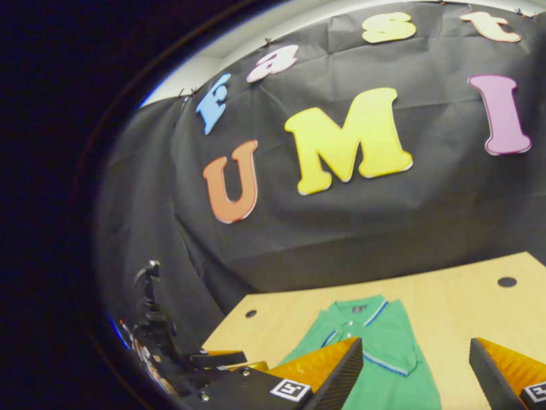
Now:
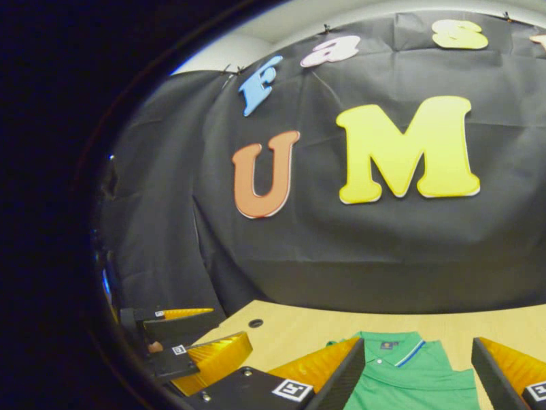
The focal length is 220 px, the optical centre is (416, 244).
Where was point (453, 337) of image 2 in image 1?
[412, 295]
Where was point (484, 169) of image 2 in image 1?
[415, 145]
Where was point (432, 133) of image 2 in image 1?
[365, 123]
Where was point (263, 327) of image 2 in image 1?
[257, 316]
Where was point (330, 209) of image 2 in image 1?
[293, 202]
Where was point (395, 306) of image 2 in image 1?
[362, 275]
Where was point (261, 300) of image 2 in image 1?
[252, 294]
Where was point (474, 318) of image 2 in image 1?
[431, 277]
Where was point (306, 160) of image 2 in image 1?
[266, 164]
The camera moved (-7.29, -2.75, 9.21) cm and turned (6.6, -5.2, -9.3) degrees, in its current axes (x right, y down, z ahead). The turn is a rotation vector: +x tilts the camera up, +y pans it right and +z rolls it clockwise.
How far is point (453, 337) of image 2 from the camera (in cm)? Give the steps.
Same point in image 1: (412, 295)
Lens distortion: too large to triangulate
Estimated depth ≈ 44.7 cm
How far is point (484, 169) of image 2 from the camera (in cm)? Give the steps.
Same point in image 1: (415, 145)
Lens distortion: too large to triangulate
Estimated depth ≈ 47.6 cm
